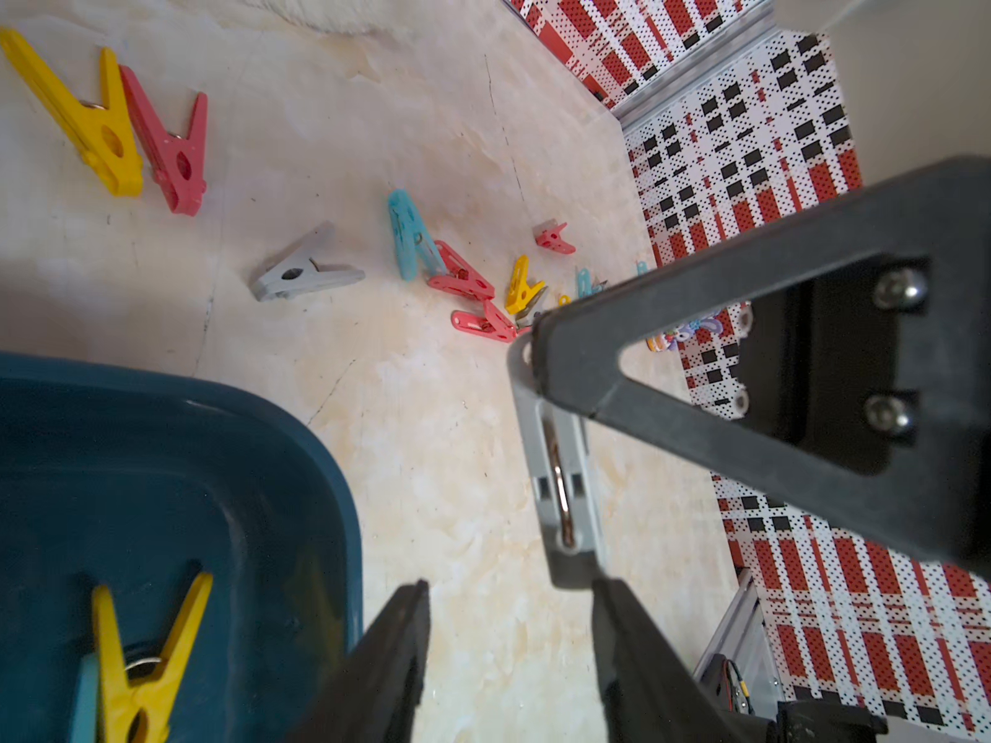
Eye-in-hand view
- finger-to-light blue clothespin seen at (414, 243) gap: 21.7 cm.
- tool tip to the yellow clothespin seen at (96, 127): 20.9 cm.
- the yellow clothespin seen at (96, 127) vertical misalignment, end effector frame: 9.2 cm up.
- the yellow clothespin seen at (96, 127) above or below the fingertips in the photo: Above.
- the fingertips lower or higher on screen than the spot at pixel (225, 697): Higher.
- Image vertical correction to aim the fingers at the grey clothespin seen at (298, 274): Up.
